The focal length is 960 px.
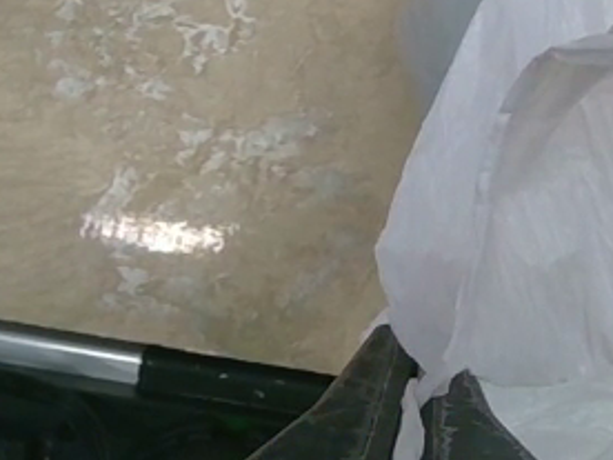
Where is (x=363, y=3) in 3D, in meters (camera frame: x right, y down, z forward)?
(0.018, -0.068, 0.286)

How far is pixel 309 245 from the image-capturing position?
0.307 meters

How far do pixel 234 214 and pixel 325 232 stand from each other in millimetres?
29

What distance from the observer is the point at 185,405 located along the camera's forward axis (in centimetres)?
31.7

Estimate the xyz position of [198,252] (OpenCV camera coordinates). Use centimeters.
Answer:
(-3.2, 0.7, 31.1)

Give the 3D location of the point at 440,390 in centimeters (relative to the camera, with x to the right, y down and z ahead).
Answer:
(1.6, 1.9, 11.5)

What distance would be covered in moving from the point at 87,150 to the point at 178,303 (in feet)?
0.181

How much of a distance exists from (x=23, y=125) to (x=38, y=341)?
6.8 cm

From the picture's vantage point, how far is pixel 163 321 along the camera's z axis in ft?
1.042

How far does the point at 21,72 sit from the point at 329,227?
103 millimetres

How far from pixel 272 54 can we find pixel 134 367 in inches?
4.29

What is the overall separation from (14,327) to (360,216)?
115 millimetres

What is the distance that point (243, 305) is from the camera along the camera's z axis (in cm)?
31.4

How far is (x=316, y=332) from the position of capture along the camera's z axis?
31.4cm

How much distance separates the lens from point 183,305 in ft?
1.035

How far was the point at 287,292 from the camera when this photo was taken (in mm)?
311

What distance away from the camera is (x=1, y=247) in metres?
0.315

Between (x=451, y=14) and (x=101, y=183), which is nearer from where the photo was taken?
(x=451, y=14)

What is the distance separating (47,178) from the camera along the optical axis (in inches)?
12.14

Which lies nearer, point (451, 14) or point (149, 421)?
point (451, 14)
